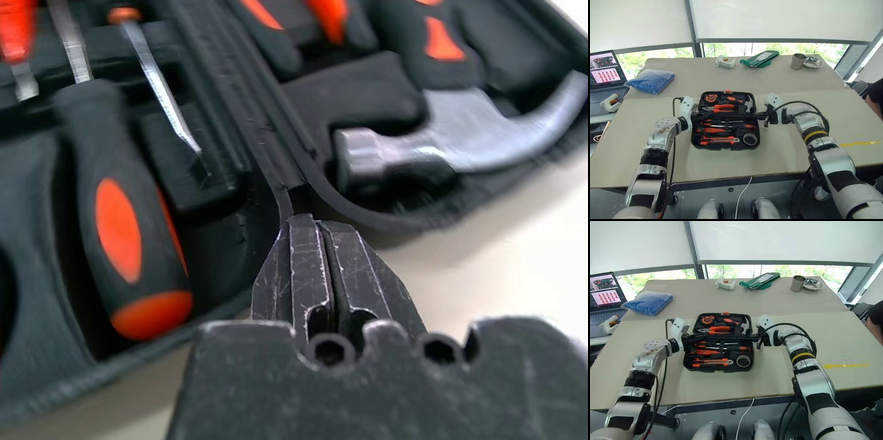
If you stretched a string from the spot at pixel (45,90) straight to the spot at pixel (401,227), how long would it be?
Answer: 4.6 inches
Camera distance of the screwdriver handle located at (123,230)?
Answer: 4.0 inches
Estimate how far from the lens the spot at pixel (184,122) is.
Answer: 4.3 inches
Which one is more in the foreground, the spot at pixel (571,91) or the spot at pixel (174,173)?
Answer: the spot at pixel (174,173)
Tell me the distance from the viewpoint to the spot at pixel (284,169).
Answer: 4.0 inches
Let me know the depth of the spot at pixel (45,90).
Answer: 4.4 inches
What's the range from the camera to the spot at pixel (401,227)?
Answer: 3.9 inches
